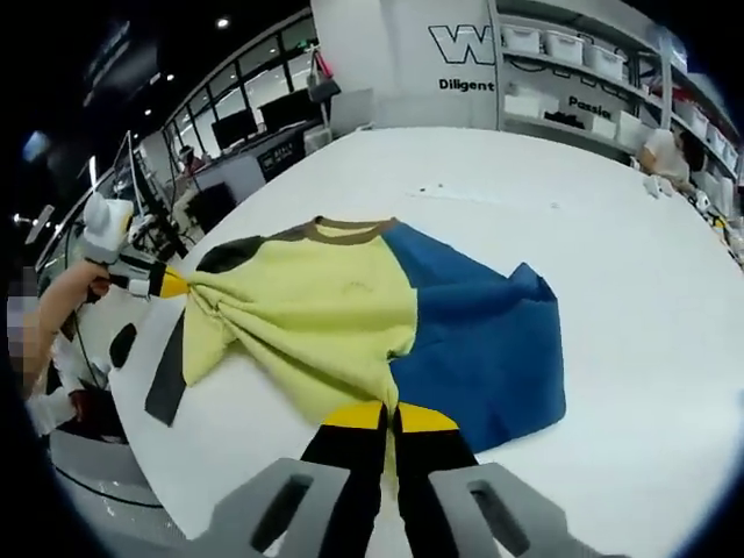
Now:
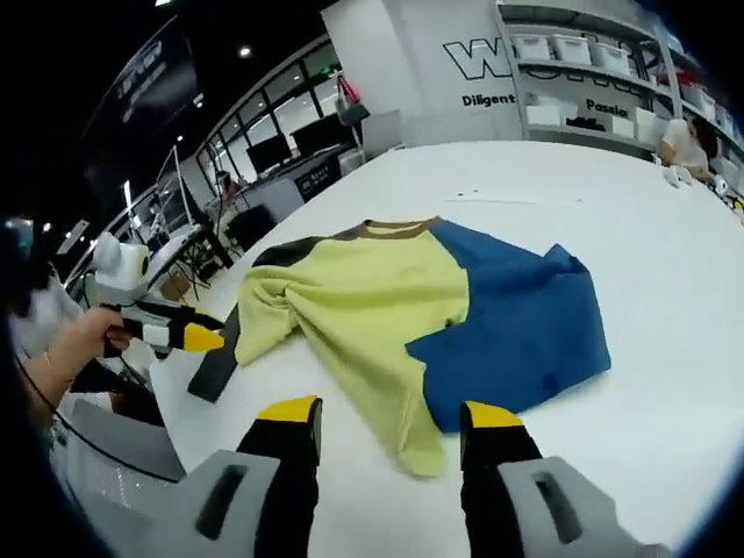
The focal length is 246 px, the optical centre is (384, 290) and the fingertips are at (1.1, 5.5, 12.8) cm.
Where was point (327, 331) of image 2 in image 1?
[271, 352]
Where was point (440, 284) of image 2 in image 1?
[386, 305]
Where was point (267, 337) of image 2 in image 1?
[211, 357]
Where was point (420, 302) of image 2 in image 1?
[363, 327]
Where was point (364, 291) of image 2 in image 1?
[303, 313]
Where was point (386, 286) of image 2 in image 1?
[328, 304]
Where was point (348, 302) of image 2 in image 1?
[288, 320]
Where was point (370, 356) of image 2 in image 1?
[314, 385]
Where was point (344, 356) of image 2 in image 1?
[289, 382]
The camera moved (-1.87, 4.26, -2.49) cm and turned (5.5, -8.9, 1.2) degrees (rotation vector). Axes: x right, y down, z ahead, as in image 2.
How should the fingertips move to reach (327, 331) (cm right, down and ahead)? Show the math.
In image 1: (271, 352)
Lens distortion: too large to triangulate
Depth ≈ 22.1 cm
Right of the camera ≈ -5.3 cm
Down from the camera ≈ 3.9 cm
Offset = (right, down, depth) - fingertips = (-5.3, 3.9, 22.1) - (1.1, 5.5, 12.8) = (-6.4, -1.6, 9.3) cm
Would the fingertips close on that exact spot? no
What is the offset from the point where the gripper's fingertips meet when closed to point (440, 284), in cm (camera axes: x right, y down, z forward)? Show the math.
In image 1: (386, 305)
Lens distortion: small
With the camera's turn undone = (386, 305) rotated by (-5.5, 8.9, -1.2) degrees = (425, 329)
Shift in y = 329 - 284 = 45 px
Pixels from centre = 329 - 290 = 39 px
Depth = (focal length · move down - pixels from centre · move ahead) / shift = (246 · 4.26 - 39 · (-2.49)) / 45 = (1047.96 - (-97.11)) / 45 = 1145.07 / 45 = 25.4 cm
Right of the camera = (x - centre x) · depth / focal length = (440 - 384) · 25.4 / 246 = 5.8 cm
Down from the camera = (y - centre y) · depth / focal length = (284 - 290) · 25.4 / 246 = -0.6 cm
Offset = (right, down, depth) - fingertips = (5.8, -0.6, 25.4) - (1.1, 5.5, 12.8) = (4.7, -6.1, 12.6) cm
Would the fingertips close on that exact spot? no
